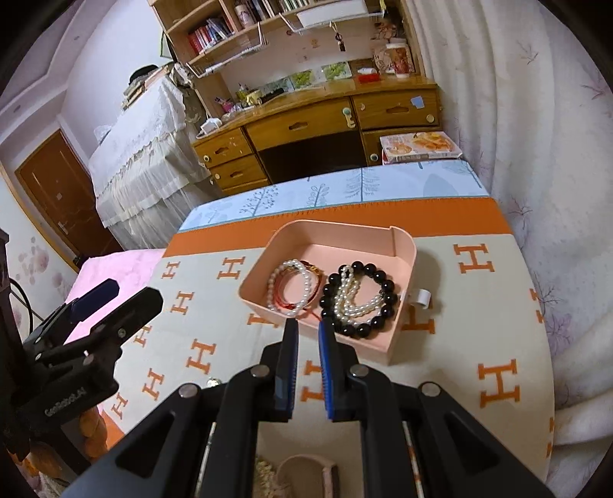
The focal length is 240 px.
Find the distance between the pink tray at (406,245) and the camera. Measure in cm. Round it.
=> 24 centimeters
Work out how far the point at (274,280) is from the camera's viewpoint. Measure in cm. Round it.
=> 30 centimeters
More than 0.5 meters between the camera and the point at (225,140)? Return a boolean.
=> true
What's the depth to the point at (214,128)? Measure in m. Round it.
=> 1.01 meters
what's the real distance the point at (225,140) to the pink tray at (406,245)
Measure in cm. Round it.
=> 107 centimeters
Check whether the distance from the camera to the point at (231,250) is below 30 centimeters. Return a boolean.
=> false
